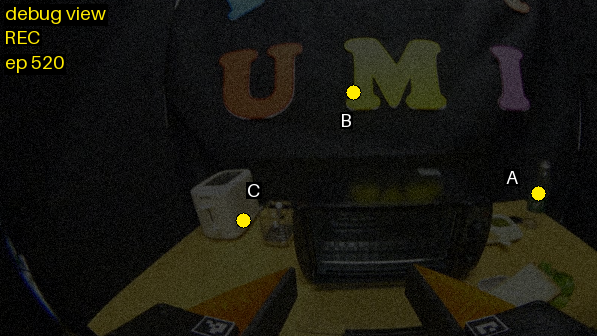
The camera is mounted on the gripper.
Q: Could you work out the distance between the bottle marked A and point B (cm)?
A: 62.0
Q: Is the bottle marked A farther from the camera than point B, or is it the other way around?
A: point B
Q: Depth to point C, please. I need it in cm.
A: 61.2
